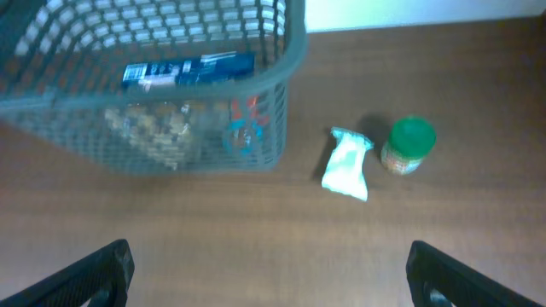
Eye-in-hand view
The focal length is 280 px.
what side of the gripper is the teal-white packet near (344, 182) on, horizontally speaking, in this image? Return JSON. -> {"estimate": "right"}
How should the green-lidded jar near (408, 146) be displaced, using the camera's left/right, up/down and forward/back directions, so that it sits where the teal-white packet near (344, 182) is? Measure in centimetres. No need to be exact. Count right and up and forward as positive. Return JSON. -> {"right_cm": -9, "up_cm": -6, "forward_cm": 4}
